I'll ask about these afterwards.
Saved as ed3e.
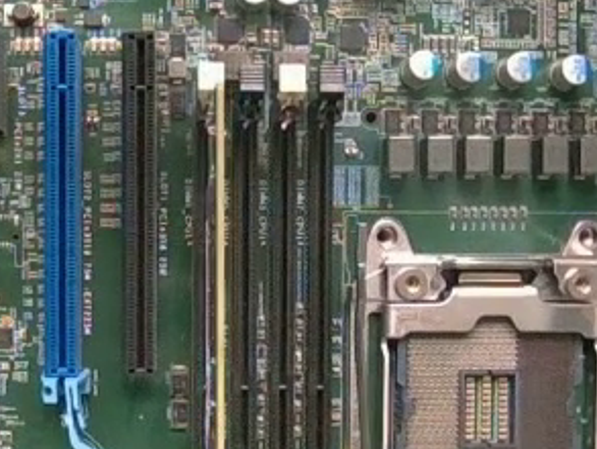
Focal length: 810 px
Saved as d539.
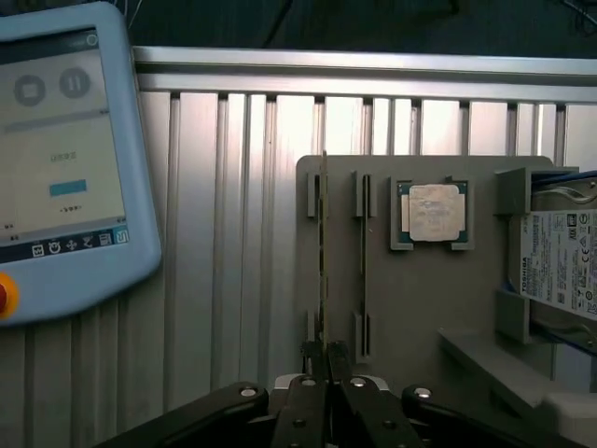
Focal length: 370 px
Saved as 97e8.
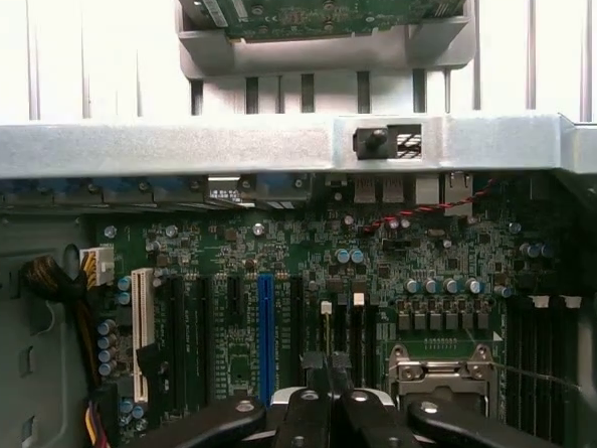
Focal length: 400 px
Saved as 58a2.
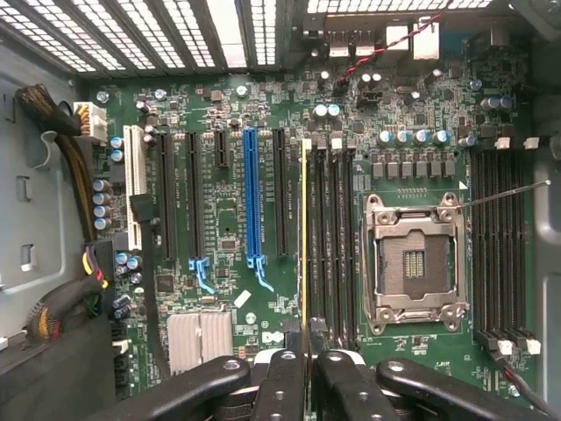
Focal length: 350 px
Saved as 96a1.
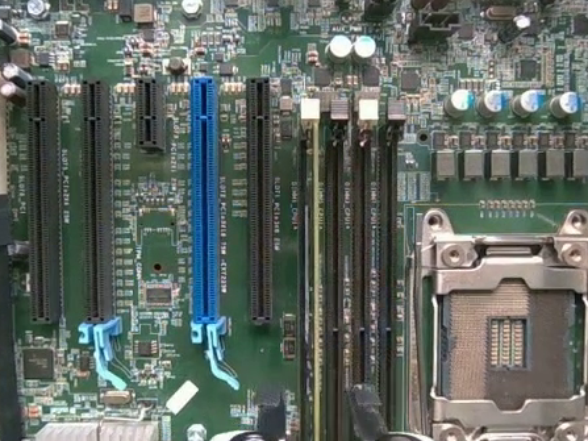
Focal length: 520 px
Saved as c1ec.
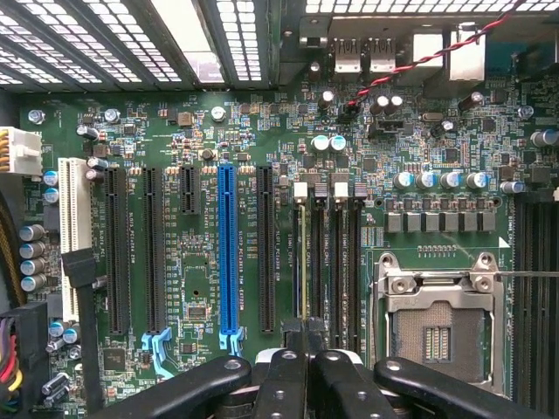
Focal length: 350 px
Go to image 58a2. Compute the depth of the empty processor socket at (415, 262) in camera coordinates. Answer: 0.250 meters
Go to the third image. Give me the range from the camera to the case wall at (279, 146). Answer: 0.115 meters
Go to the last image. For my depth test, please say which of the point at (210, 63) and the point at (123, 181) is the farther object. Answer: the point at (123, 181)
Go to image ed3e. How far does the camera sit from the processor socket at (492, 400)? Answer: 0.229 meters
